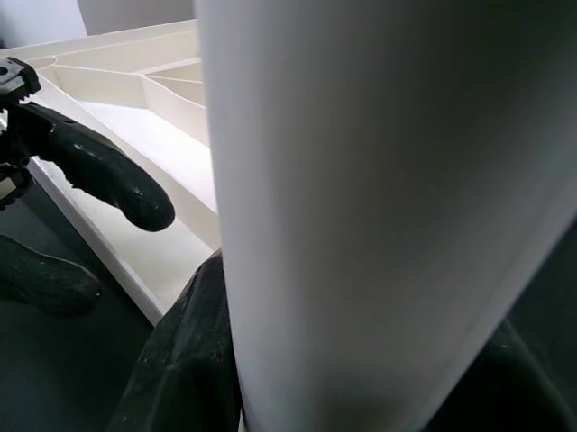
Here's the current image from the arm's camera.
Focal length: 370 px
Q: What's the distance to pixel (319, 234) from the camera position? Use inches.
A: 2.1 inches
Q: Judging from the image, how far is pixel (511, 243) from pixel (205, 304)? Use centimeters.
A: 5.0 centimeters
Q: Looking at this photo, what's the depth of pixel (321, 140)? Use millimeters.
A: 49 millimeters
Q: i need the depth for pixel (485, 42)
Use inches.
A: 1.6 inches
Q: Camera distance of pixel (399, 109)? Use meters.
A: 0.044 meters
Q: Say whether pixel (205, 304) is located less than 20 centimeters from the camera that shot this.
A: yes
